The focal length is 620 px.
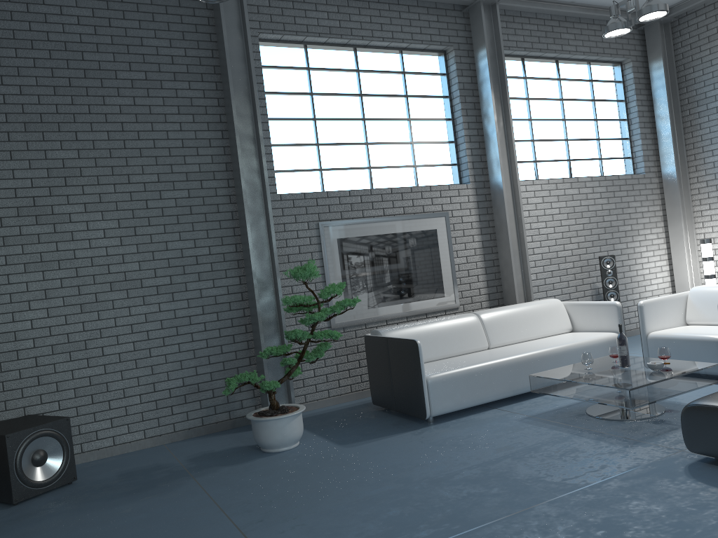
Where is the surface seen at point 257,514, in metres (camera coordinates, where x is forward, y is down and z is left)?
(3.34, 1.32, 0.54)

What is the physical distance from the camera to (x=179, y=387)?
205 inches

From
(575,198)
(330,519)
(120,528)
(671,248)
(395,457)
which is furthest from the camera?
(671,248)

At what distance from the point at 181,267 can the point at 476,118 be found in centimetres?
357

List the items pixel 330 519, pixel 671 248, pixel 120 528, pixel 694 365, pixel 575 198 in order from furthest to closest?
pixel 671 248 > pixel 575 198 > pixel 694 365 > pixel 120 528 > pixel 330 519

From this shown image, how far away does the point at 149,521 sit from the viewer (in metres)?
3.43

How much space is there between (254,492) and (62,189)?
112 inches

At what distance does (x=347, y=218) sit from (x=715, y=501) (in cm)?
393

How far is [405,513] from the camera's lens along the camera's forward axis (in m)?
3.11

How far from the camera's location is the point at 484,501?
10.3ft

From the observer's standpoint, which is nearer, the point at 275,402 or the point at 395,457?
the point at 395,457

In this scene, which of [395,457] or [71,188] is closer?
[395,457]

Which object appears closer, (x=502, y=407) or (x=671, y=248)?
(x=502, y=407)

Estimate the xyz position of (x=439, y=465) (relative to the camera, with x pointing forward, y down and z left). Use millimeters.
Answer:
(3771, 1193, -491)

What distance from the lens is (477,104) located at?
6.79 meters

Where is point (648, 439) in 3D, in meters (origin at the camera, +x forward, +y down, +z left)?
(3.78, 1.04, -1.76)

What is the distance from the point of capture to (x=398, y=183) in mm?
6508

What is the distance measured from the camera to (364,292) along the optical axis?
6.02m

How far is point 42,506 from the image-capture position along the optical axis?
3.91 m

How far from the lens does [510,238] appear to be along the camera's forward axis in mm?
6514

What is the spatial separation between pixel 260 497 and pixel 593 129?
6344 mm

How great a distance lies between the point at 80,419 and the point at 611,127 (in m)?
6.96

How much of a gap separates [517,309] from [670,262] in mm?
3354
